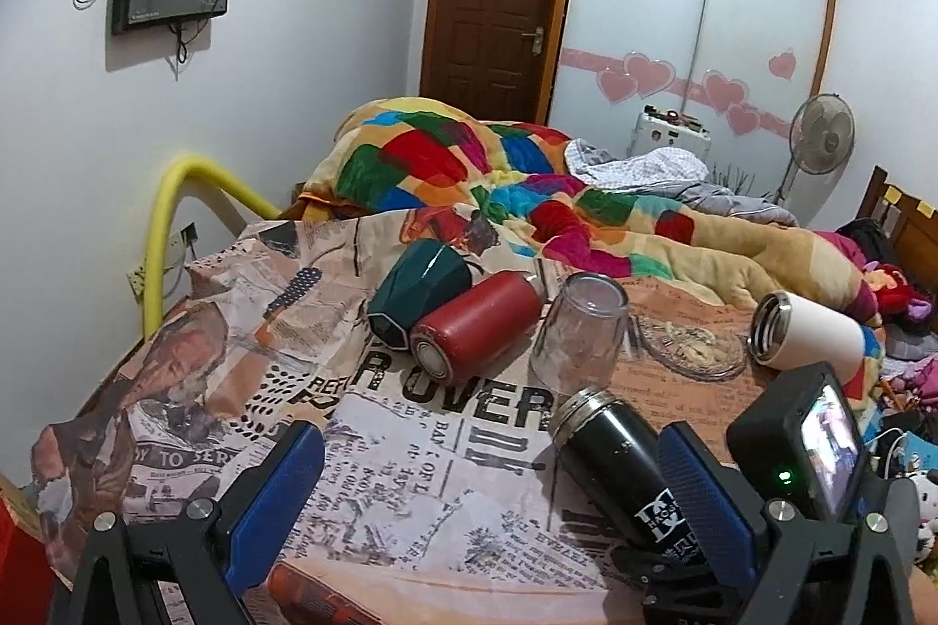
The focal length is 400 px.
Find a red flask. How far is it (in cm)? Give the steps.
Position in the image: (477, 324)
Edges: (462, 293), (500, 354)
Size in the image = √((500 − 462)² + (354 − 293)²) = 72 px
Real size ≈ 5.7 cm
Depth = focal length × real size ÷ size in the image = 400 × 5.7 ÷ 72 = 31.7 cm
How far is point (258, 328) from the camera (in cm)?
43.2
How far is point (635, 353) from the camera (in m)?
0.368
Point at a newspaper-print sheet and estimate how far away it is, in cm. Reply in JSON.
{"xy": [385, 477], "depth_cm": 25.4}
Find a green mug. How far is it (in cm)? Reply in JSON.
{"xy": [418, 289], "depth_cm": 32.4}
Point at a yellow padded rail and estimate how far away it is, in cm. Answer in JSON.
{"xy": [164, 217], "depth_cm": 85.2}
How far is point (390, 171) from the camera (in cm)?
69.3
